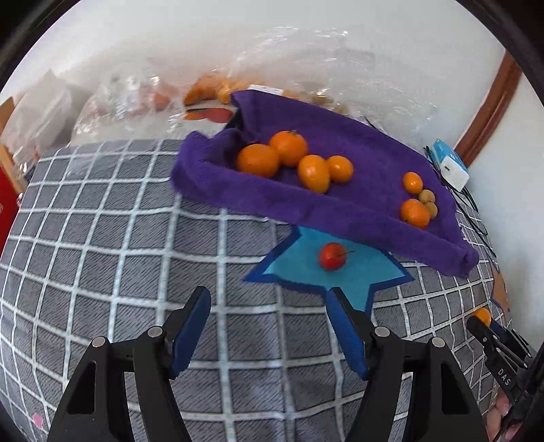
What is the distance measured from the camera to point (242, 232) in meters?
0.17

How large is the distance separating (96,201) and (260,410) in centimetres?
22.9

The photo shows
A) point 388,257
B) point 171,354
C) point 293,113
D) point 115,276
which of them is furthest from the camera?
point 293,113

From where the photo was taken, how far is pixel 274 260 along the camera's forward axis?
0.16 m

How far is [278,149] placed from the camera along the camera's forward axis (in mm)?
199

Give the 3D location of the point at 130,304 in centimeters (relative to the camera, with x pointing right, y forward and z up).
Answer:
(-9.9, 11.9, -4.8)

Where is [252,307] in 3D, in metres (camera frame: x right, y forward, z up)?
(-0.011, 0.141, -0.050)

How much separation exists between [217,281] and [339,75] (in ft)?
1.34

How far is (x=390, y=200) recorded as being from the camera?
23.5 centimetres

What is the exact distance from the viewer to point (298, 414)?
0.10m

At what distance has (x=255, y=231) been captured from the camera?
0.571ft

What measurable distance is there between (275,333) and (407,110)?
465 mm

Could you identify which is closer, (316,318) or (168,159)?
(316,318)

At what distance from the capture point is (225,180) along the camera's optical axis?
6.22 inches

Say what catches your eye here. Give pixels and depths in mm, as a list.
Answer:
- small red fruit (332, 256): 164 mm

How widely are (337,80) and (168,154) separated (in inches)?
13.18

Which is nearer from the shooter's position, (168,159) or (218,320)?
(218,320)

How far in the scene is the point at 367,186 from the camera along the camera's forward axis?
23.8cm
